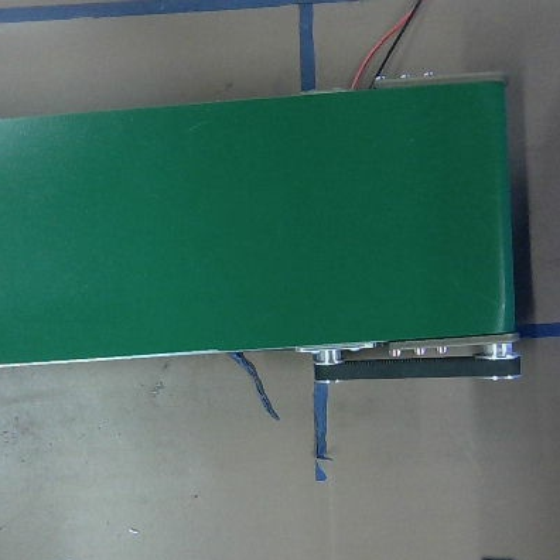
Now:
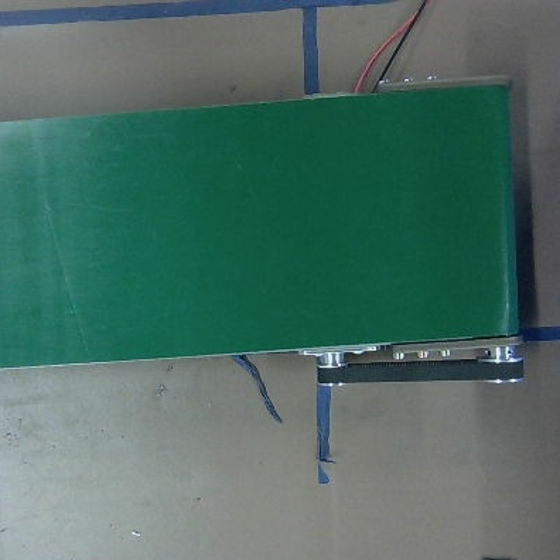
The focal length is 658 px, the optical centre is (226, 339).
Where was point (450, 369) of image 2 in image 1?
[447, 366]
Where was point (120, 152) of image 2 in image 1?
[116, 149]
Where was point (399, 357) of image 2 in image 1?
[396, 354]
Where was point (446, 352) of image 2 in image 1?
[442, 349]
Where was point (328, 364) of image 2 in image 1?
[325, 361]
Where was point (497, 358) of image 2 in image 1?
[493, 355]
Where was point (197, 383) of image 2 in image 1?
[194, 381]
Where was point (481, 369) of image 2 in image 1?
[477, 366]
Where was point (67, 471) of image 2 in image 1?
[64, 469]
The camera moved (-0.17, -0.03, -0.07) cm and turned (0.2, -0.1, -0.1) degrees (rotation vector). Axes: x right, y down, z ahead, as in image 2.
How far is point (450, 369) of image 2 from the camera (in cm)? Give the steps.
Match in image 1: (447, 366)
Lens distortion: small
With the camera's turn undone = (447, 366) rotated by (-0.2, 0.1, 0.1) degrees = (448, 369)
Shift in x = 448 - 450 = -2 px, too small to triangulate
Estimated depth: about 40.4 cm
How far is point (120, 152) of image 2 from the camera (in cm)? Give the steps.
Match in image 1: (116, 149)
Lens distortion: small
With the camera's turn undone = (116, 149) rotated by (-0.2, 0.1, 0.1) degrees = (118, 151)
Shift in x = 118 - 120 = -2 px, too small to triangulate
Estimated depth: about 39.9 cm
